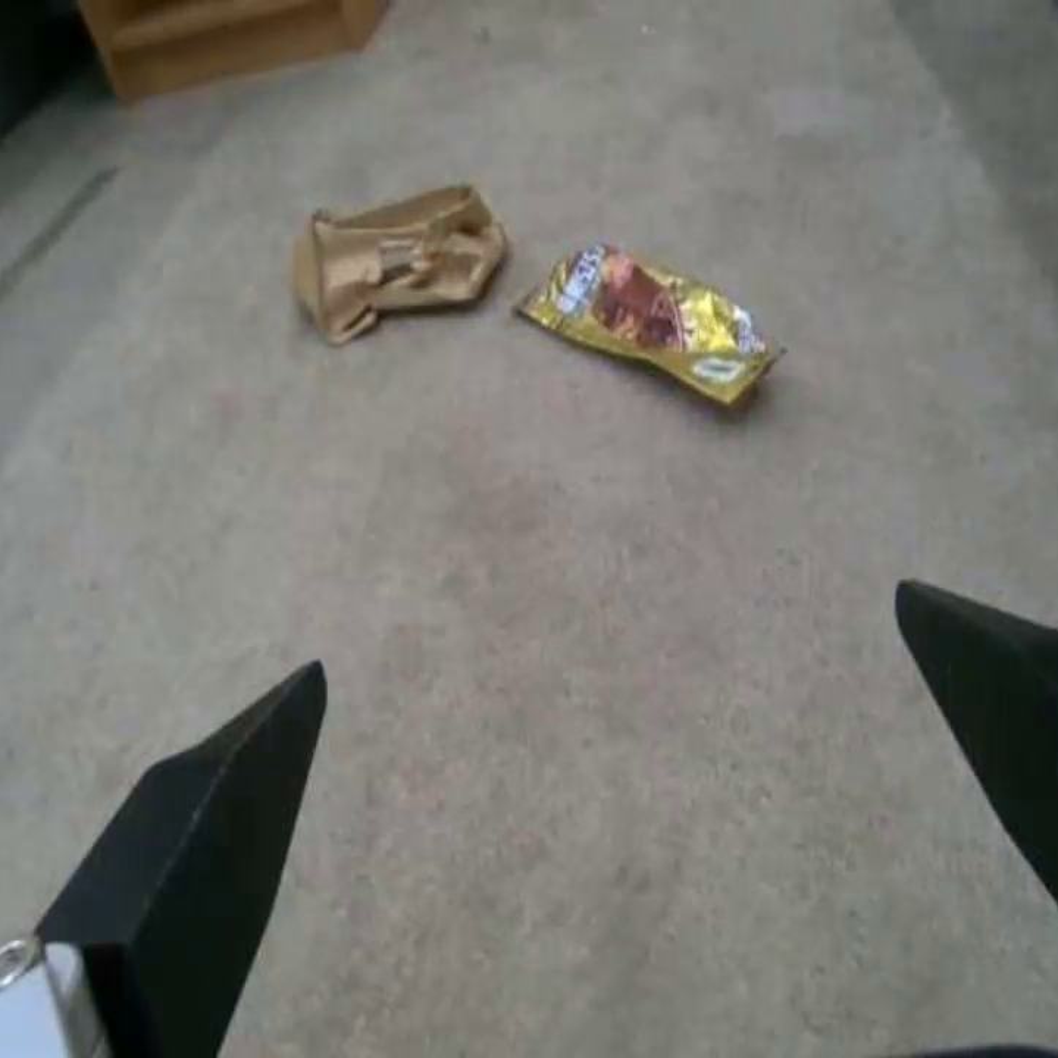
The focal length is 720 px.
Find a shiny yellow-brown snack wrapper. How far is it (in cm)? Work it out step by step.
Location: (604, 299)
Opposite edges: (638, 359), (673, 273)
Size in pixels = sqrt((673 - 638)^2 + (359 - 273)^2) = 93 px
Physical size ≈ 6.2 cm
Distance = focal length * physical size / size in pixels = 720 * 6.2 / 93 = 48.0 cm
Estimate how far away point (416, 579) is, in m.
0.406
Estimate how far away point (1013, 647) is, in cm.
9.9
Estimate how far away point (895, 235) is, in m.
0.505
